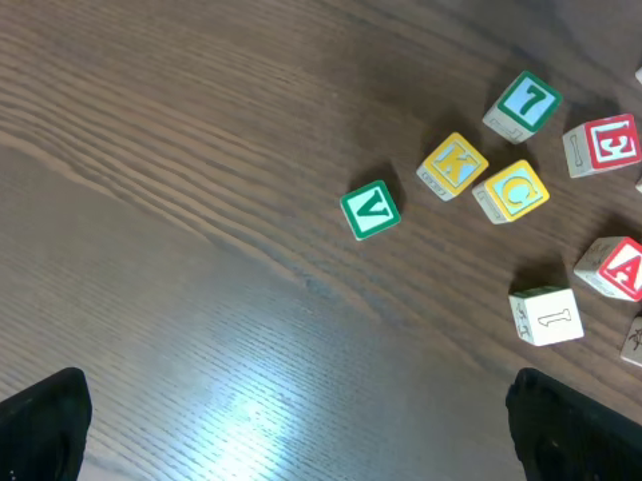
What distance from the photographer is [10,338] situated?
12.80 inches

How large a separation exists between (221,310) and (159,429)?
0.101m

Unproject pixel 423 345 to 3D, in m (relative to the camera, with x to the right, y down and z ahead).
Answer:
(0.071, 0.073, 0.308)

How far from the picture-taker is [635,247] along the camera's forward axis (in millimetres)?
272

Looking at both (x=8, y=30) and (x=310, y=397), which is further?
(x=8, y=30)

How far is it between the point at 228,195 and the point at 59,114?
0.501ft

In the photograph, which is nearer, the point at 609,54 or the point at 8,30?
the point at 609,54

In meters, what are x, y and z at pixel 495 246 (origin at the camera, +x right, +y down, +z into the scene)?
(0.120, 0.004, 0.307)

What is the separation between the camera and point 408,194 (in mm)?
311

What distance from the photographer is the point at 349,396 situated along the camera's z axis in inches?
12.18

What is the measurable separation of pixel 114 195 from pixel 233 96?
0.118 m

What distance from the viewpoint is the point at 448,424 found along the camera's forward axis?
305 mm

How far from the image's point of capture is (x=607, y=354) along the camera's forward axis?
30.0 cm

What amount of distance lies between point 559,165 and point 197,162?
0.840ft

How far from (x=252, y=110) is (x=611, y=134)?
235 mm

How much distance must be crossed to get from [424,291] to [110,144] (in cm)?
26.0

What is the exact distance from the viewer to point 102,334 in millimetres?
321

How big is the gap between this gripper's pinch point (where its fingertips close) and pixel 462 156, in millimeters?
225

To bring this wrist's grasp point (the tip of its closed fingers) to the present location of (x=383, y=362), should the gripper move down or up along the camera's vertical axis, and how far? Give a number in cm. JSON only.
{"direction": "down", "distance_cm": 5.2}

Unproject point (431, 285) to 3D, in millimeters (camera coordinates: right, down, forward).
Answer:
(76, 31, 308)

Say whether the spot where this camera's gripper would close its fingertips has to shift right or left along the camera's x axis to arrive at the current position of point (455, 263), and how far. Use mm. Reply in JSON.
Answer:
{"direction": "right", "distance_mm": 100}

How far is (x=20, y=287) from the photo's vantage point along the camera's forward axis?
32.6cm

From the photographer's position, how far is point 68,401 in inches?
3.34

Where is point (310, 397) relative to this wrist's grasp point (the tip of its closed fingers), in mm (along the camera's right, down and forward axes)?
(-1, 79, 216)
